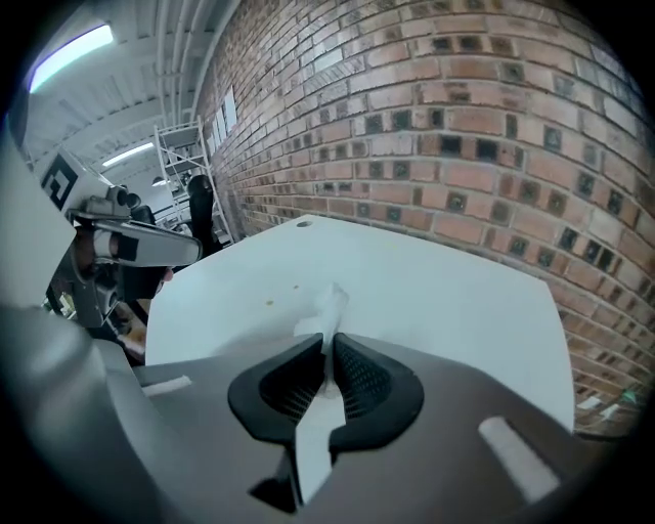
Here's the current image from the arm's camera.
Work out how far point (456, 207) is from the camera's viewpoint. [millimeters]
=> It's 283 millimeters away.
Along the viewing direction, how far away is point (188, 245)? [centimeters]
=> 11 centimeters.
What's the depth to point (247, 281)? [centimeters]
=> 29 centimeters from the camera.
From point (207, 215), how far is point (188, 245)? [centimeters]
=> The distance is about 147 centimeters.
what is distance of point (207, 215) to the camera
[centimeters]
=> Point (207, 215) sits about 115 centimeters away.
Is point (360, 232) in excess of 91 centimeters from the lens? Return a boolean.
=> false
